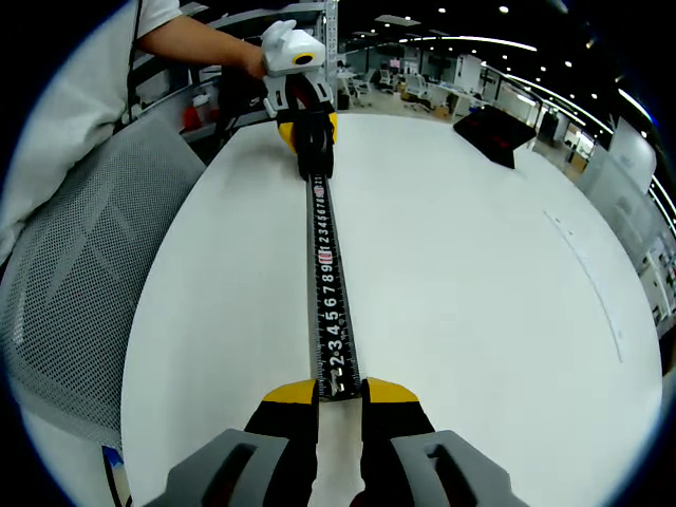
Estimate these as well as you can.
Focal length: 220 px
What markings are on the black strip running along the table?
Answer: White numbers and ruler lines, with some red marks
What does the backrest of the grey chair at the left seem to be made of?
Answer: Mesh fabric
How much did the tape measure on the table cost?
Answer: I can't tell from the photo how much the tape measure cost.
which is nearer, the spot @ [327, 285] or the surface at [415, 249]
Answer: the spot @ [327, 285]
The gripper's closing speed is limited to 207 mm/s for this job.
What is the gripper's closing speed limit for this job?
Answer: The closing speed limit is 207 mm/s.
